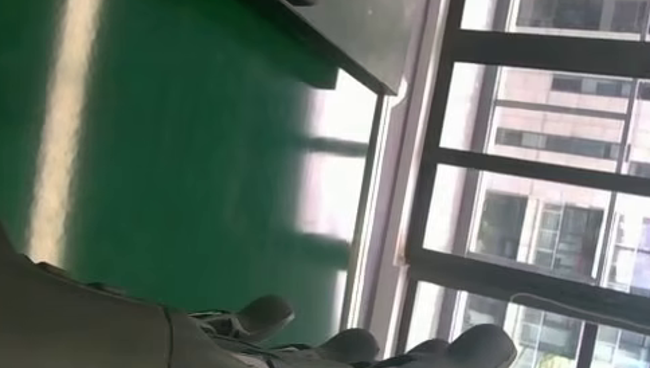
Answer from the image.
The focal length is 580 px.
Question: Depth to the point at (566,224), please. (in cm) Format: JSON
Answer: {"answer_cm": 302.2}

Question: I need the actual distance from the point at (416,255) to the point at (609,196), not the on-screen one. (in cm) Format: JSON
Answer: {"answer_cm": 107.6}

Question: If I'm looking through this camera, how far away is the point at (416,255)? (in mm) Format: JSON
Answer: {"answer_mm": 3282}

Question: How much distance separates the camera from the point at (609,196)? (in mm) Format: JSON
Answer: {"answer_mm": 2954}

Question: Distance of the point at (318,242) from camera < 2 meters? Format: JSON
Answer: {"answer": true}

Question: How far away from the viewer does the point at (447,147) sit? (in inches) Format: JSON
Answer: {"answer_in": 133.3}

